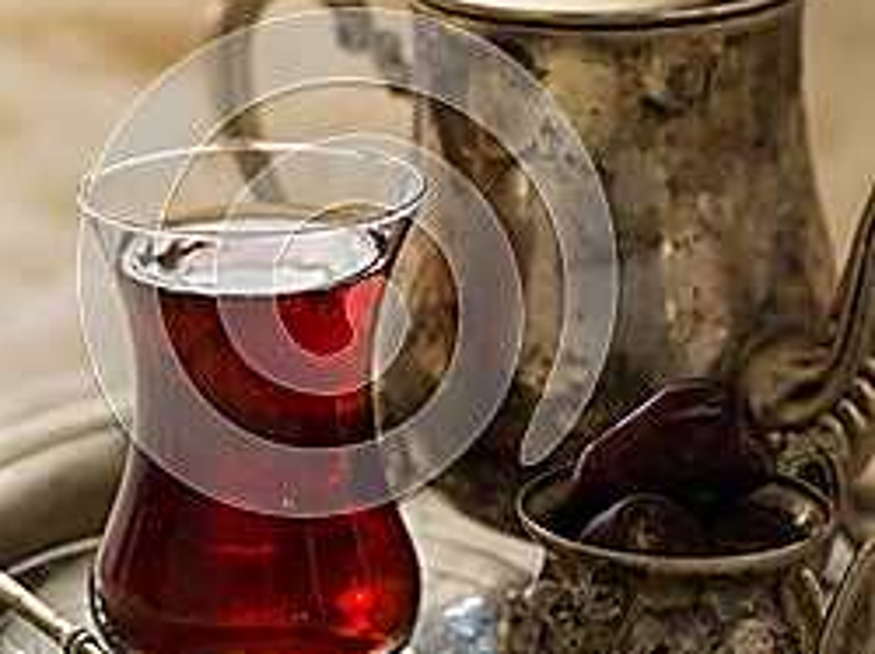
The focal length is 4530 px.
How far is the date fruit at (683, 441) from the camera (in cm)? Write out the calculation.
Endpoints: (571, 482), (771, 453)
True size ~ 3.3 cm
Size in pixels = sqrt((771 - 571)**2 + (482 - 453)**2) = 202 px
Depth = focal length * true size / size in pixels = 4530 * 3.3 / 202 = 74.0 cm
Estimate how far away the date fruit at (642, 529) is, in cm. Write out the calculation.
Endpoints: (580, 533), (705, 545)
True size ~ 2.0 cm
Size in pixels = sqrt((705 - 580)**2 + (545 - 533)**2) = 126 px
Depth = focal length * true size / size in pixels = 4530 * 2.0 / 126 = 71.9 cm
